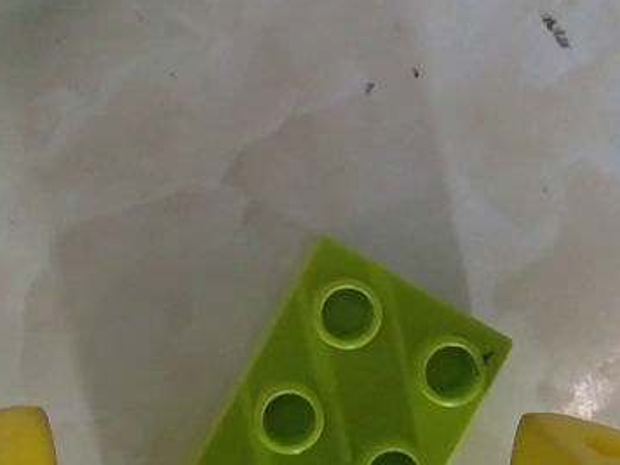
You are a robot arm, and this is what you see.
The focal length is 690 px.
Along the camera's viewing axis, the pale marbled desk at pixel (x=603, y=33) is 0.118 meters out.
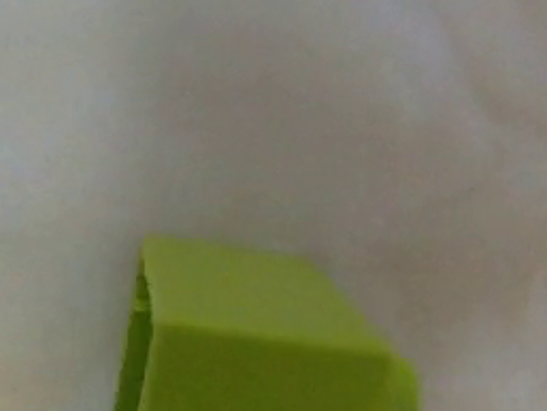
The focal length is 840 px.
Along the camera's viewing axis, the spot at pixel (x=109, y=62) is 0.089 meters out.
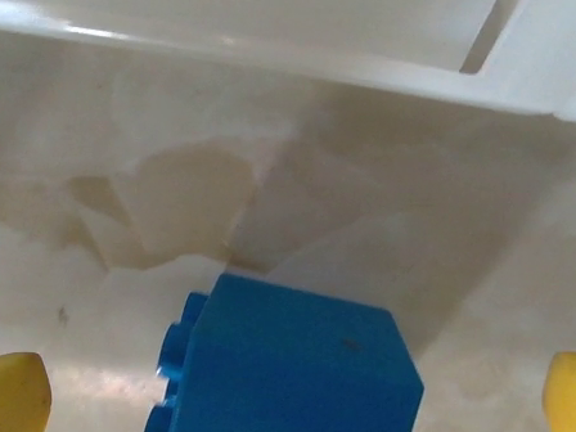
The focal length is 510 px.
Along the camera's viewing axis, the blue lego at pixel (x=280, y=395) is 0.082 meters out.
